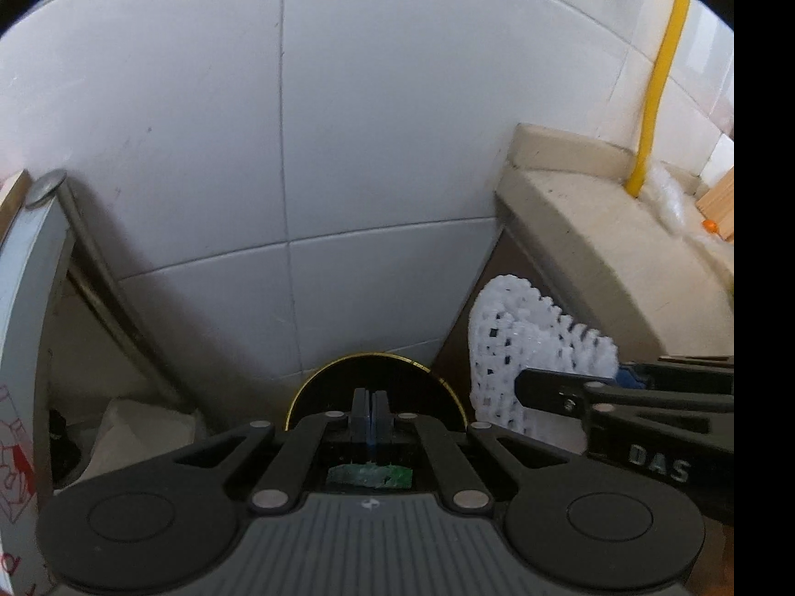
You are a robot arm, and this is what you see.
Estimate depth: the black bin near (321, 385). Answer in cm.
44.1
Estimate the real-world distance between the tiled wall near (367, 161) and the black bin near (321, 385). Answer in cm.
29.4
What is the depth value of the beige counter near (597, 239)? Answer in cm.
22.2
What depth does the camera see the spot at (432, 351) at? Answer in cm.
55.7
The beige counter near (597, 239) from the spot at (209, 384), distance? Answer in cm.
47.0
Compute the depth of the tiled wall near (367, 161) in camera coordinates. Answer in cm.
24.5
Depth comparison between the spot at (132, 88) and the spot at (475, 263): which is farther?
spot at (475, 263)
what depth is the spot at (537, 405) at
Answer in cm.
13.0
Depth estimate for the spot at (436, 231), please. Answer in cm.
33.3
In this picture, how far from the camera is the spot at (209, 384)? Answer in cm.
42.3
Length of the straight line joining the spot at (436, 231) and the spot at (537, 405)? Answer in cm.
23.9
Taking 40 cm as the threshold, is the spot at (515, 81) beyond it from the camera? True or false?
false
